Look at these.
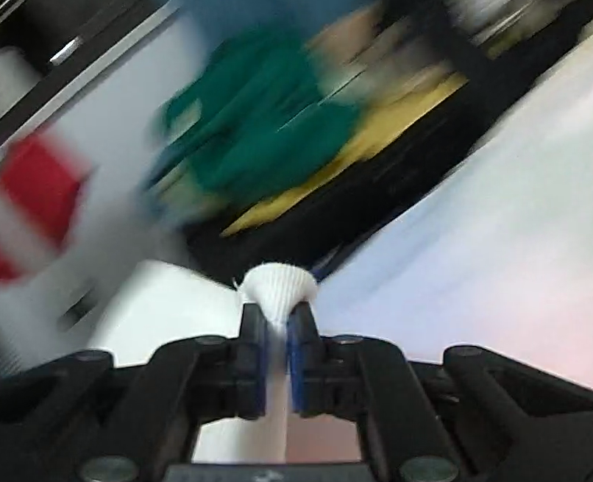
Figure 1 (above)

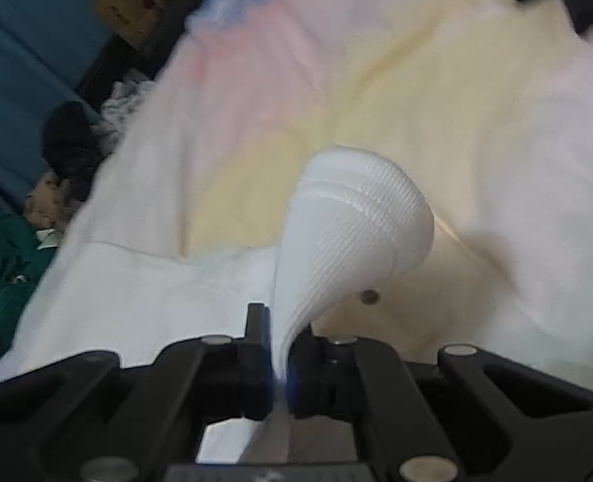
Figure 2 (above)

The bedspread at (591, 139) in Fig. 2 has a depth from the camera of twenty-three centimetres.
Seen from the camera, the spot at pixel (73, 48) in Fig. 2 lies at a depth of one hundred seventy-eight centimetres.
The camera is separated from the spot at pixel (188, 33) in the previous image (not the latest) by one hundred forty-eight centimetres.
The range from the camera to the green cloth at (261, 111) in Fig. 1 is one hundred twenty-one centimetres.
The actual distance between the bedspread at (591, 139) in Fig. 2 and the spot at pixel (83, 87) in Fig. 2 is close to one hundred eighty-five centimetres.
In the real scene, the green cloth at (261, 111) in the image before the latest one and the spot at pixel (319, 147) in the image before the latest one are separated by nineteen centimetres, point to point.
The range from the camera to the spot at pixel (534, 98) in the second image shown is twenty-six centimetres.
